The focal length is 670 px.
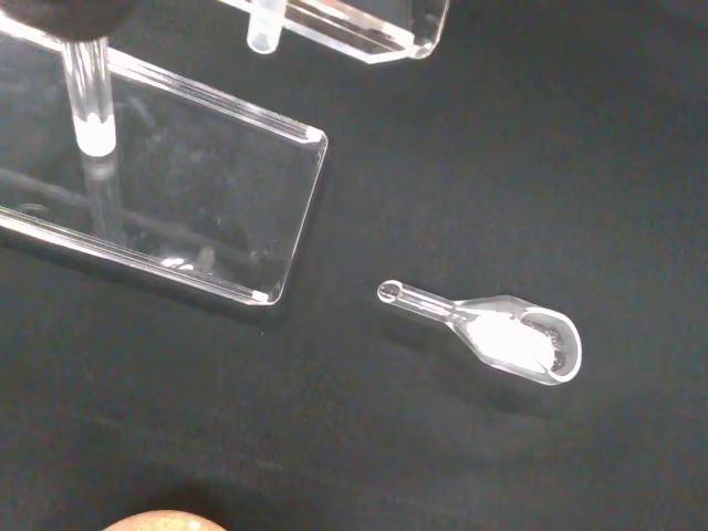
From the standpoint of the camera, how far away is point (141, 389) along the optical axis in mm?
286

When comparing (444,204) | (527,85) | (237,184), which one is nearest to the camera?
(237,184)

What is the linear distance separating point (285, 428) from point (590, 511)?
15.4 cm

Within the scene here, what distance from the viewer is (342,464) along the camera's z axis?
301 millimetres

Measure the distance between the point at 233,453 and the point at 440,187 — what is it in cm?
17.0

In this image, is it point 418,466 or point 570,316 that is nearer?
point 418,466

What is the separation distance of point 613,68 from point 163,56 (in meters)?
0.268

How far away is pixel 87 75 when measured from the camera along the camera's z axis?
25.3cm

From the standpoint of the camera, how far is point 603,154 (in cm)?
39.7

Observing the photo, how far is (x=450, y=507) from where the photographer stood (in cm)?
30.9

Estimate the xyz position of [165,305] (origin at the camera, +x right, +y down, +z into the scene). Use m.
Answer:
(-0.085, 0.017, 0.299)

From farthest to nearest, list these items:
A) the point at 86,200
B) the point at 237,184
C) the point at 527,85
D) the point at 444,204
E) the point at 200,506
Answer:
the point at 527,85
the point at 444,204
the point at 237,184
the point at 86,200
the point at 200,506

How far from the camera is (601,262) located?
0.374 metres

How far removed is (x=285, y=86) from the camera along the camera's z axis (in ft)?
1.149

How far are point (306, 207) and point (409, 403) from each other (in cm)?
10.7

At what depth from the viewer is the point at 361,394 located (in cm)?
31.3

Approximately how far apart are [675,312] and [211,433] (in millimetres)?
258

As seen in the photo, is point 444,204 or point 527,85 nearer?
point 444,204

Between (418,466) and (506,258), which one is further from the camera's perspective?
(506,258)

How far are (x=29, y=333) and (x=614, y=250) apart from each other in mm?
297

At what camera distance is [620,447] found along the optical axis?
343 mm

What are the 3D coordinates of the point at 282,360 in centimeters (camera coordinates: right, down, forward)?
(-3.4, 4.3, 30.7)

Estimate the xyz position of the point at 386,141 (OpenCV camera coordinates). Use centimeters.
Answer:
(1.6, -6.7, 35.8)
